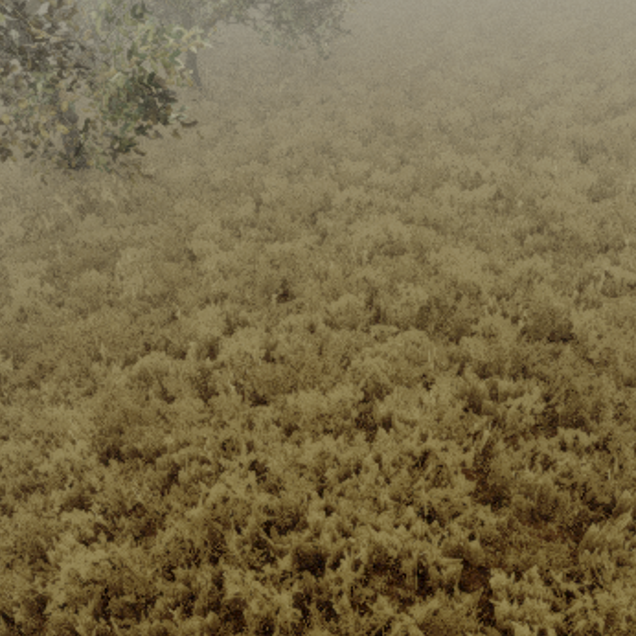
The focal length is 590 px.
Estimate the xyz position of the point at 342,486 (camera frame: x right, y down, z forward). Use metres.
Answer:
(0.24, 1.66, 5.69)

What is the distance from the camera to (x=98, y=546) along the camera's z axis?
4877 millimetres

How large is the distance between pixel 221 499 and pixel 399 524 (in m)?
1.58

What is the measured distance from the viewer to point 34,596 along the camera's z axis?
15.7 feet

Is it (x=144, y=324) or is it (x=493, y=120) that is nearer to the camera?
(x=144, y=324)

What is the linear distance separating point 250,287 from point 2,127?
1179 cm

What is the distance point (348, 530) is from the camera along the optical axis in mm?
5012

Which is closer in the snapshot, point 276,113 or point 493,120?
point 493,120

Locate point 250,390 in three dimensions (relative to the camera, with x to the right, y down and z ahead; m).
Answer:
(-0.78, 0.85, 6.73)

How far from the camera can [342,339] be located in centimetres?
727

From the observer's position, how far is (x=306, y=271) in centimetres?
865

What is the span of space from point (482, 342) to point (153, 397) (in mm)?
3744

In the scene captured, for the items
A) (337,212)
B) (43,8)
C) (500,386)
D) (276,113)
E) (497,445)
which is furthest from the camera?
(43,8)

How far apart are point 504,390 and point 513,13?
22306 mm

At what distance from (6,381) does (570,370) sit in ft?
21.7

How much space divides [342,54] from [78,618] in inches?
815

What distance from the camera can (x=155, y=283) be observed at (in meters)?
8.68

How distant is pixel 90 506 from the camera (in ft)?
19.0

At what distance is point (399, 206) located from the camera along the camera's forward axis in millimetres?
10437

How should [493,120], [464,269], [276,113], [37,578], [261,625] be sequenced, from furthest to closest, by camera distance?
1. [276,113]
2. [493,120]
3. [464,269]
4. [37,578]
5. [261,625]

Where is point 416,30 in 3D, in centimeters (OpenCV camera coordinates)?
(375, -1097, 2327)

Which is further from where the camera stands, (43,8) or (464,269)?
(43,8)
